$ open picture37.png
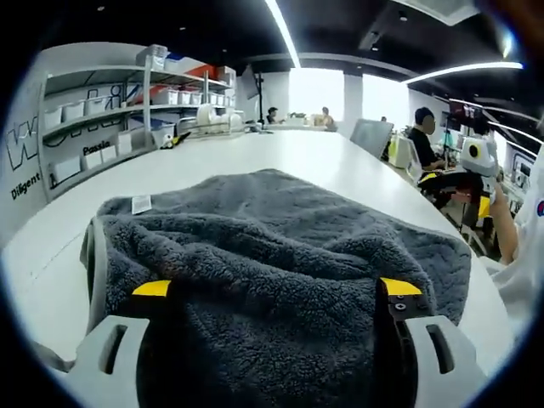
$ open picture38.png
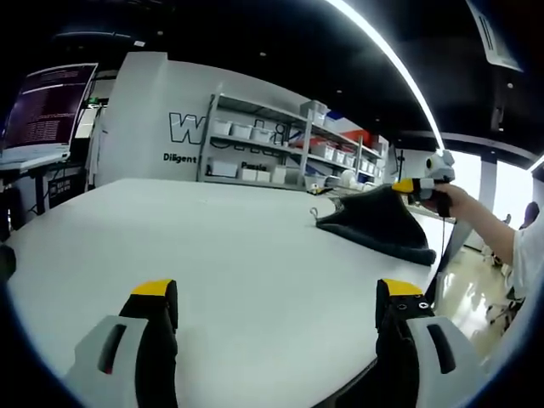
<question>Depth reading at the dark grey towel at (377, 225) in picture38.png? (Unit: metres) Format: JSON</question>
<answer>{"answer_m": 0.37}</answer>
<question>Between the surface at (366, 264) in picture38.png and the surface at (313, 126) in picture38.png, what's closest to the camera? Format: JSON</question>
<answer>{"answer": "surface at (366, 264) in picture38.png"}</answer>
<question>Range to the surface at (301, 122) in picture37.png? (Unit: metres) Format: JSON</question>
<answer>{"answer_m": 3.16}</answer>
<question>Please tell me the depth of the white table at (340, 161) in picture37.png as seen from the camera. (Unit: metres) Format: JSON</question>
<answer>{"answer_m": 0.48}</answer>
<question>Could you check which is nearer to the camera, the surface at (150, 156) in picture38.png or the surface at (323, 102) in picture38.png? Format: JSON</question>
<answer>{"answer": "surface at (150, 156) in picture38.png"}</answer>
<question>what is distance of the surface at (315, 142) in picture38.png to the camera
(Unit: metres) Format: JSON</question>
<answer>{"answer_m": 3.70}</answer>
